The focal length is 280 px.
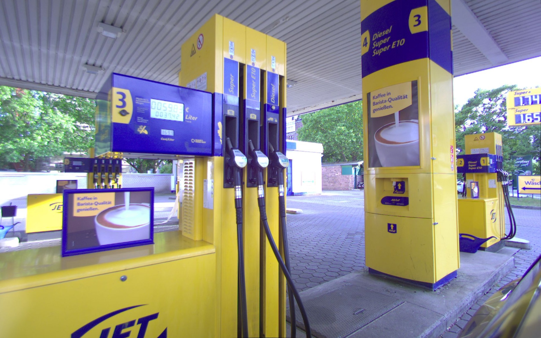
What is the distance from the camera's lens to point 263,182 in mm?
10958

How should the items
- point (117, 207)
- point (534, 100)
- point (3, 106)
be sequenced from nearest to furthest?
point (117, 207), point (534, 100), point (3, 106)

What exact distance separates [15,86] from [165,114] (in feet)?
39.5

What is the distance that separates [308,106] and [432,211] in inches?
291

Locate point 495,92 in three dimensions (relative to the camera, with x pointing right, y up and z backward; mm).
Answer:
(18134, 5616, -22194)

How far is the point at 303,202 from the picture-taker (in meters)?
17.2

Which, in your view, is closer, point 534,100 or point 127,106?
point 127,106

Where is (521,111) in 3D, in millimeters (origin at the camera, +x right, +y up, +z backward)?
(14944, 3058, -16407)

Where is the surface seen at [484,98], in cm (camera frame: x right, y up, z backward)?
(1730, 514, -2226)

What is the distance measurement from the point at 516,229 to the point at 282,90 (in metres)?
9.95

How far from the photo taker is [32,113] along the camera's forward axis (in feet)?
91.1

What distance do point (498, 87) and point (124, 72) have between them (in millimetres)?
28515

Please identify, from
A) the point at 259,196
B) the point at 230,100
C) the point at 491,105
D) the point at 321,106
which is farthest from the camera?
the point at 491,105

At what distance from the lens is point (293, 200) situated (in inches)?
743

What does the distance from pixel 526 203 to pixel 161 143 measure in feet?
69.6

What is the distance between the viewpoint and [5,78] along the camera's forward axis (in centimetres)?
964

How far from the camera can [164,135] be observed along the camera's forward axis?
124 centimetres

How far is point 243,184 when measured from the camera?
20258 mm

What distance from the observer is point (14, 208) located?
21.2 ft

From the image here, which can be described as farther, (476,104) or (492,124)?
(476,104)

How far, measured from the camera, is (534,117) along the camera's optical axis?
16110 millimetres

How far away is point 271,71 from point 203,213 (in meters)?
7.71

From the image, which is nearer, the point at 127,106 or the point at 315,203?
the point at 127,106
